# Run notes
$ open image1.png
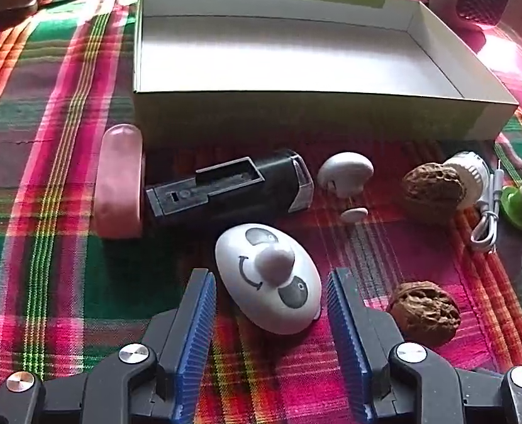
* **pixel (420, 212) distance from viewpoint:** 173 mm
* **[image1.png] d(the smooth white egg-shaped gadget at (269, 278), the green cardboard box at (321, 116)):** 94 mm
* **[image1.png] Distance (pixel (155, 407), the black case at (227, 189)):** 90 mm
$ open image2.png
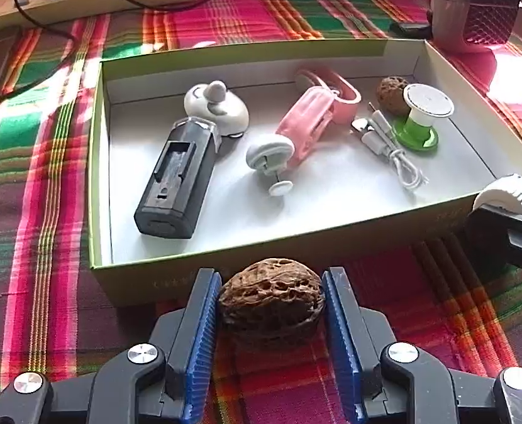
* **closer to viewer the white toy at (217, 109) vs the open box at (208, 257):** the open box
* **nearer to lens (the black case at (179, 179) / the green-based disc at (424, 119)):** the black case
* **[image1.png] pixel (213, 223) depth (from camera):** 147 mm
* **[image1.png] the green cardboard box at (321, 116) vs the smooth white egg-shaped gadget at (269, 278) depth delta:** 57 mm
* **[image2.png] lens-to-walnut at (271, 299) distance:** 103 mm
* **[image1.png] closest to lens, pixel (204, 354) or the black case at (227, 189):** pixel (204, 354)
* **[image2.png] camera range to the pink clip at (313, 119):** 209 mm
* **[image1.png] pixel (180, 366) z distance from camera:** 78 mm
